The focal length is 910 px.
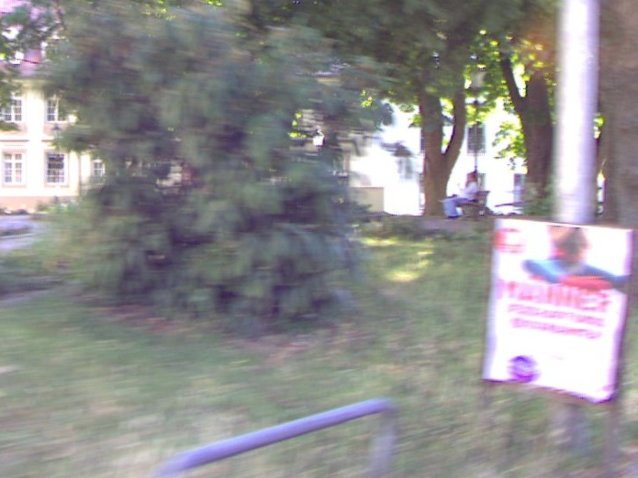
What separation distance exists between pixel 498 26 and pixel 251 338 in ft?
22.7

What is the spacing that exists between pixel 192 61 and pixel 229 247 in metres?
1.39

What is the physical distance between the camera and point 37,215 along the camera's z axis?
36.3ft

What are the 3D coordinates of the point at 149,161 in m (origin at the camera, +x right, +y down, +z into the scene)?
(-1.33, -0.59, 7.10)

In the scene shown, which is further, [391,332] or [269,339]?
[391,332]

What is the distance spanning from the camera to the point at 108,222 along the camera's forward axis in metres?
6.99

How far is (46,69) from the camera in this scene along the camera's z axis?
6.86m

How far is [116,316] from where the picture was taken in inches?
258

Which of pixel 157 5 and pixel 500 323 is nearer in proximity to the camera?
pixel 500 323

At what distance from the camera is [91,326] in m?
6.22

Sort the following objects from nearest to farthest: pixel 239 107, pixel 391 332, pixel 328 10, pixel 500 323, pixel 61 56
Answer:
pixel 500 323 < pixel 239 107 < pixel 61 56 < pixel 391 332 < pixel 328 10

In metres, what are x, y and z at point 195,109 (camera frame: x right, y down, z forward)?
(-0.87, -0.88, 6.39)

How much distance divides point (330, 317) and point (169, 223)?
156cm

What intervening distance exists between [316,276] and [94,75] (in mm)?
2302

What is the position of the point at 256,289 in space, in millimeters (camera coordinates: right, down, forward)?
(-474, 366, 6934)

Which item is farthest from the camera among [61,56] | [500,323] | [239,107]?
[61,56]

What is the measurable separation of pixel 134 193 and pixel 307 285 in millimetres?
1501

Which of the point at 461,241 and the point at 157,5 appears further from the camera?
the point at 461,241

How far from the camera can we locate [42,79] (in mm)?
6800

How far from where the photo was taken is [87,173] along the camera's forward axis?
6943 millimetres

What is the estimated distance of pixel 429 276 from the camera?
407 inches

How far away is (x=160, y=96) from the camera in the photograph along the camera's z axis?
714cm

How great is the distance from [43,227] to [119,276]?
14.0ft
